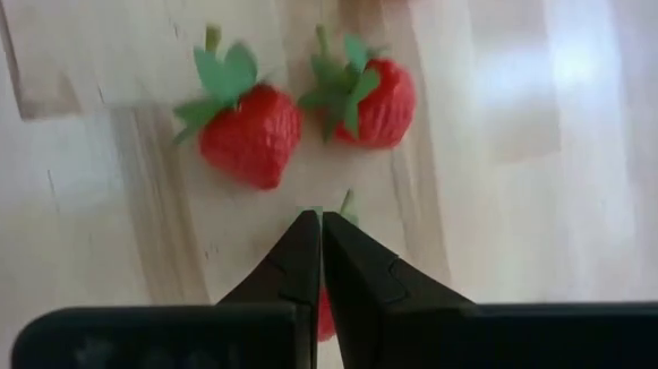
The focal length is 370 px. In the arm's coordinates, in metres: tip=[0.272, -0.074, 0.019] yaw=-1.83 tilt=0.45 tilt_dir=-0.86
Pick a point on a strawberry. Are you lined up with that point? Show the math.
Strawberry: at (361, 97)
Where the gripper would land: (298, 213)
Error right in the picture ≈ 0.011 m
Error up in the picture ≈ 0.039 m
Picture right, in the arm's axes = (cos(yaw), sin(yaw)) = (cos(-1.83), sin(-1.83)) = (-0.256, -0.967)
Picture up, in the arm's axes = (-sin(yaw), cos(yaw)) = (0.967, -0.256)
Move = error right × picture right + error up × picture up = 0.011 × (-0.256, -0.967) + 0.039 × (0.967, -0.256) = (0.035, -0.021) m
New position = tip + move = (0.272, -0.074) + (0.035, -0.021) = (0.307, -0.095) m
Distance to move = √(0.035² + (-0.021)²) = 0.041 m
Lined up (within 0.02 m)? 0.041 ≥ 0.02, so no
